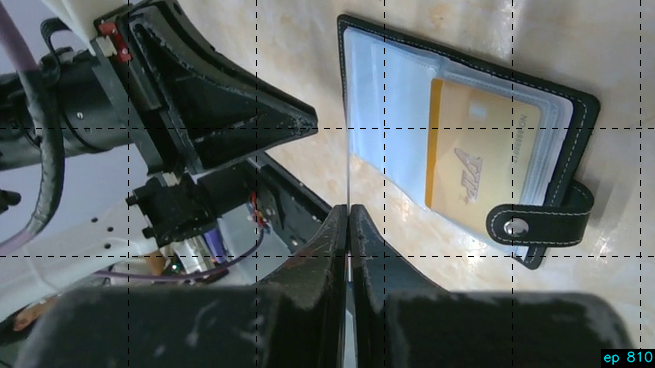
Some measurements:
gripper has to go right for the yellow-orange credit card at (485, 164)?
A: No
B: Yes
B

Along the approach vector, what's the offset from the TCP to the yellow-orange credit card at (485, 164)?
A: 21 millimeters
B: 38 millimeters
B

